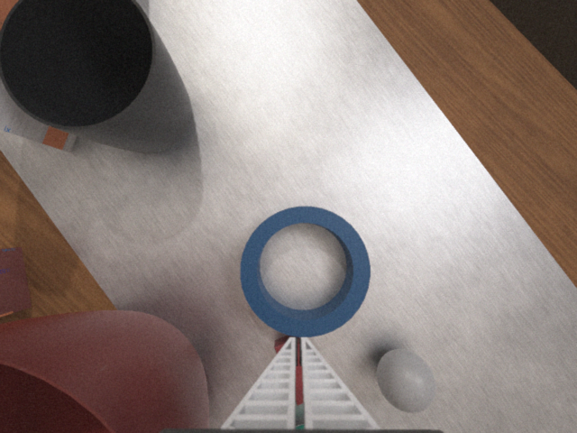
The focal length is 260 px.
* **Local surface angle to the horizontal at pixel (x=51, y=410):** 0 deg
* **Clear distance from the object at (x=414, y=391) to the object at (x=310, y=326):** 44 mm
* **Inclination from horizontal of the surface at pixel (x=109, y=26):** 85 deg
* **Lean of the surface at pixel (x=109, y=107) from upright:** 90 deg
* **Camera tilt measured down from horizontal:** 88 deg
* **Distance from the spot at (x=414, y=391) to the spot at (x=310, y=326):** 84 mm
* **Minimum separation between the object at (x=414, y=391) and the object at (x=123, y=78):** 245 mm
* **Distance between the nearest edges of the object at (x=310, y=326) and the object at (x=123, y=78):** 100 mm
